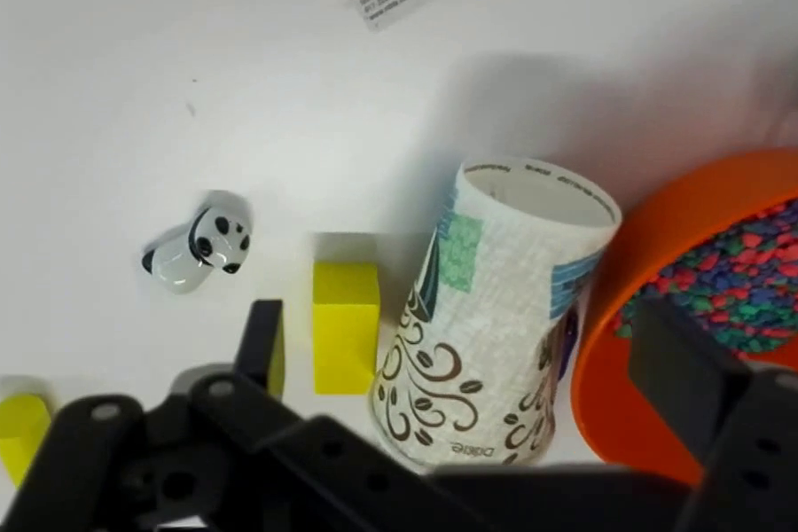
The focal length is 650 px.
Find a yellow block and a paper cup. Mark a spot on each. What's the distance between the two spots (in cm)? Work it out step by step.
Yellow block: pixel (348, 299), depth: about 28.6 cm
Paper cup: pixel (462, 392), depth: about 24.7 cm
Gap across the image: about 5.3 cm
Depth gap = 28.6 - 24.7 = 3.9 cm
Distance = sqrt(gap across the image^2 + depth gap^2) = sqrt(5.3^2 + 3.9^2) = 6.6 cm
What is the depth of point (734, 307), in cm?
30.7
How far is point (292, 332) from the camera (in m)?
0.335
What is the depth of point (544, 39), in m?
0.240
